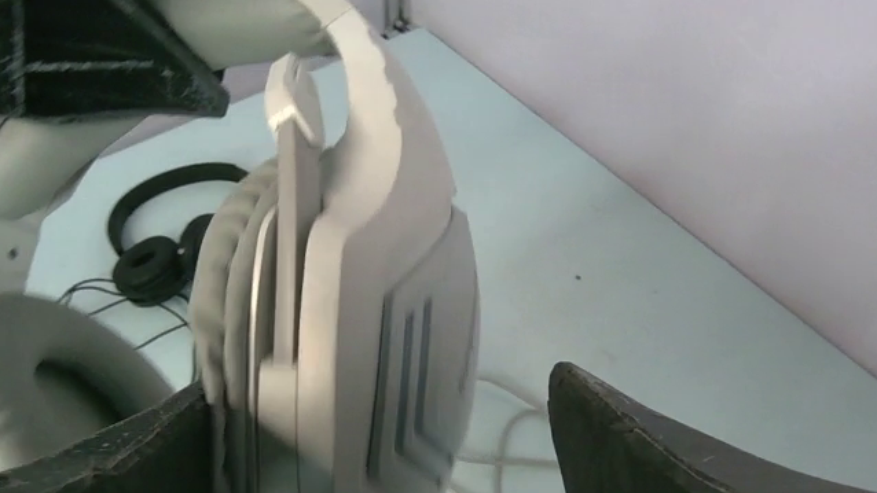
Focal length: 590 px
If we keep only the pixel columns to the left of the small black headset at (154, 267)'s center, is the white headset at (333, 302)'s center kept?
no
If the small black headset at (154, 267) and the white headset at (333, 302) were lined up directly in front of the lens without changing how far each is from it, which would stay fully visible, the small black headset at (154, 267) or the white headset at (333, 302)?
the white headset
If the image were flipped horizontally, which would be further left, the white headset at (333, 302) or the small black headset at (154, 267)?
the white headset
